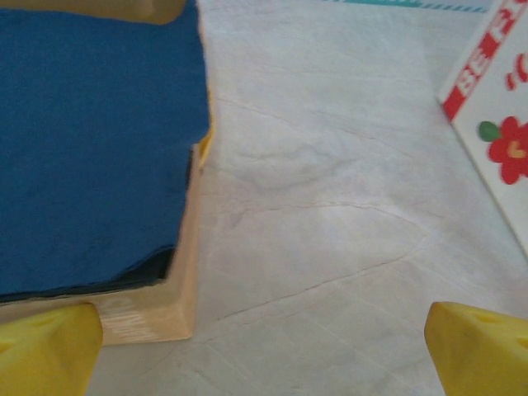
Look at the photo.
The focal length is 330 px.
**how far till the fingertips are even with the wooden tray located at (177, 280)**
0.7cm.

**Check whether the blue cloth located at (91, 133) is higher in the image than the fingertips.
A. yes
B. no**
A

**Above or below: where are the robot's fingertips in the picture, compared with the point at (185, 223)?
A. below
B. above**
A

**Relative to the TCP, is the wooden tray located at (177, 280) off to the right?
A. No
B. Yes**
A

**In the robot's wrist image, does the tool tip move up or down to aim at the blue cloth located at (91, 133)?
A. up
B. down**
A

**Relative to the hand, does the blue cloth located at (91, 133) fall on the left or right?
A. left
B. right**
A

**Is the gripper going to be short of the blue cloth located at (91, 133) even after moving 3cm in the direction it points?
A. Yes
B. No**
A

